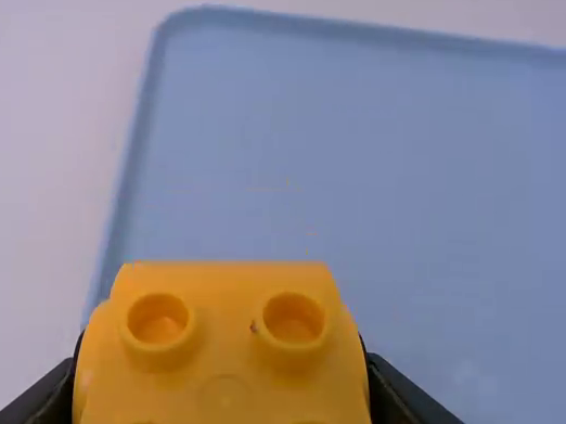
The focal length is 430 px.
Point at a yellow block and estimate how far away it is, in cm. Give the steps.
Location: (224, 367)
Opposite edges: (76, 370), (365, 370)
Apparent size = 365 - 76 = 289 px
True size ≈ 5.3 cm
Depth = focal length × true size / apparent size = 430 × 5.3 / 289 = 7.9 cm
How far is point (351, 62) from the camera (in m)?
0.250
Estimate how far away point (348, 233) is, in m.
0.186
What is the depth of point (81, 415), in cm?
6.9
